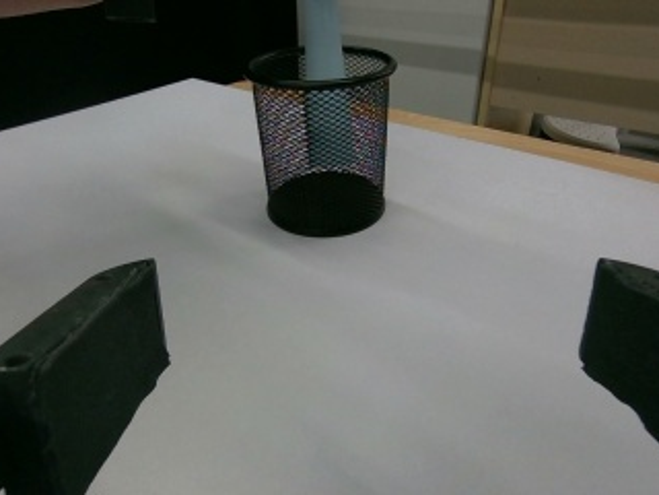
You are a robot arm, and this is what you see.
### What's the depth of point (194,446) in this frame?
17.0 cm

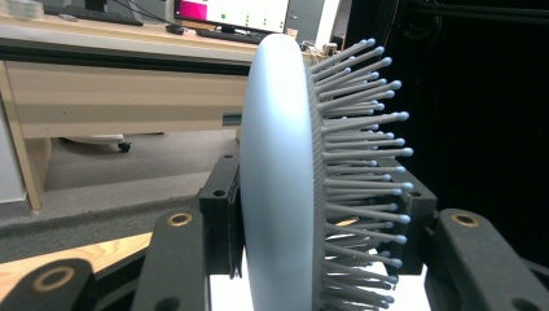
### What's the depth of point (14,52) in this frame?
68.0 cm

